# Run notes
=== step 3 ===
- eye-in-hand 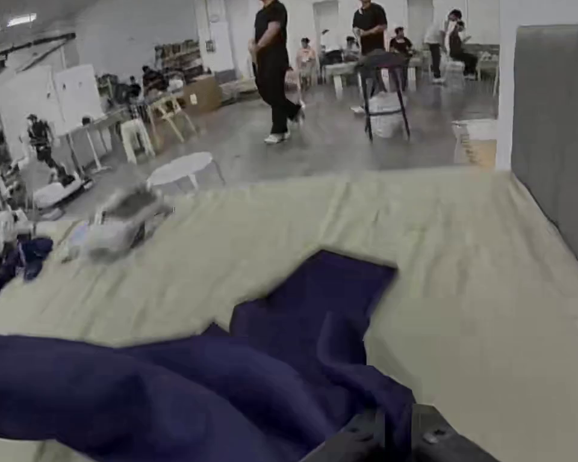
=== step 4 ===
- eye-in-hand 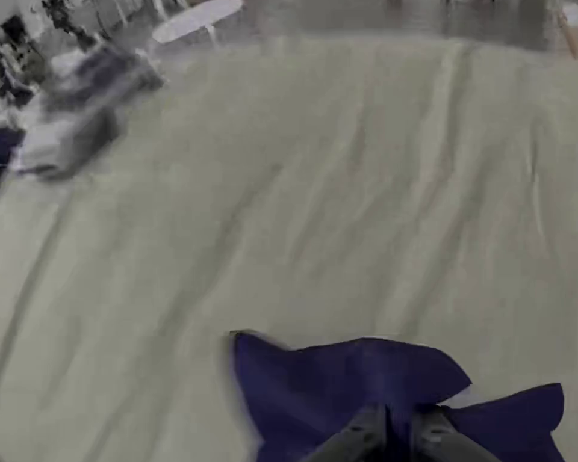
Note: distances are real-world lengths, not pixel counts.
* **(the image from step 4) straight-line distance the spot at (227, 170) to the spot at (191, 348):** 7.4 inches
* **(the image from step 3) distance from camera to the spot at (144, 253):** 30.3 inches
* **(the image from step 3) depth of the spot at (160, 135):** 186.9 inches
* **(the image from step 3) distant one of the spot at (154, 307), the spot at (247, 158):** the spot at (247, 158)
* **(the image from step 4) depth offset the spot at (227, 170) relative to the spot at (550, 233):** 6.0 inches
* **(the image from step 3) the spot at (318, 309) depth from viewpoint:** 18.4 inches
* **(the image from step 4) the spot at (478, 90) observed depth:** 13.9 inches
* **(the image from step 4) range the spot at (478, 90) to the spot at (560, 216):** 8.4 inches
